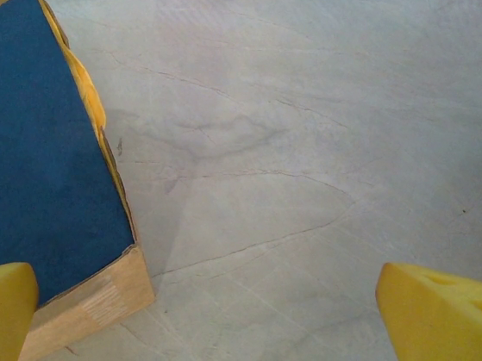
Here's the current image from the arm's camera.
Q: Need the left-right offset of the cardboard carrier @ x=6, y=90 wrt the fingertips. (in centimetres)
A: Approximately 10.1 cm to the left.
Q: Point the gripper at the cardboard carrier @ x=6, y=90: going by the camera picture, up or down?
A: Nudge it up.
Q: How far does the hand need to go straight ahead to be even with the cardboard carrier @ x=6, y=90, in centimetres?
A: Estimated 10.1 cm.
